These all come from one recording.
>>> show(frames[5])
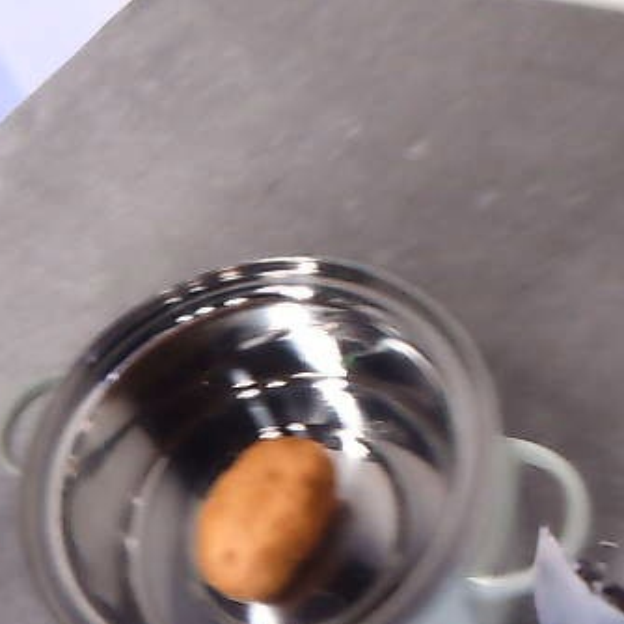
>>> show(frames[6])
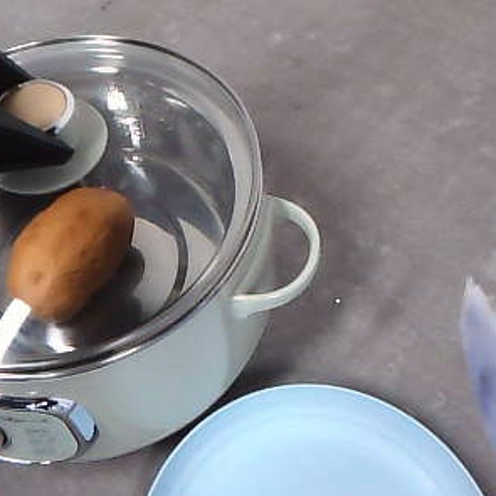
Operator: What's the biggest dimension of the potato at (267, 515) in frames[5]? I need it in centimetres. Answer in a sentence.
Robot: The estimate for the length of the potato at (267, 515) in frames[5] is 9.2 centimeters.
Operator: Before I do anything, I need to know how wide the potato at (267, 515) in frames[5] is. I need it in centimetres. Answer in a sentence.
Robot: Measured across, the potato at (267, 515) in frames[5] comes to 6.5 centimeters.
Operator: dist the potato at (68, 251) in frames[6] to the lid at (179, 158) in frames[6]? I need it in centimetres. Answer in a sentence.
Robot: The direct distance between the potato at (68, 251) in frames[6] and the lid at (179, 158) in frames[6] works out to 10.3 centimeters.
